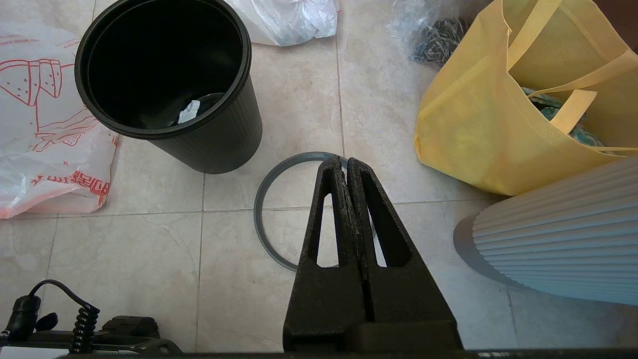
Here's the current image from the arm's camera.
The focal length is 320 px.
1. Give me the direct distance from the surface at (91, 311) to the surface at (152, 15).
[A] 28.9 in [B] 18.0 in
B
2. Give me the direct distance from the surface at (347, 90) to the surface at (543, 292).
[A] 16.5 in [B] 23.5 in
B
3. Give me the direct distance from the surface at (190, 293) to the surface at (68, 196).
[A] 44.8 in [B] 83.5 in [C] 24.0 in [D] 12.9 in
D
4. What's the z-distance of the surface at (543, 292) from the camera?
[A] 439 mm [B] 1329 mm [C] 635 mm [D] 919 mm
C
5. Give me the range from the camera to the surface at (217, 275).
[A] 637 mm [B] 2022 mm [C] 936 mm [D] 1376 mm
A
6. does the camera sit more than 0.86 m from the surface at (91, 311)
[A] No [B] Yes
A
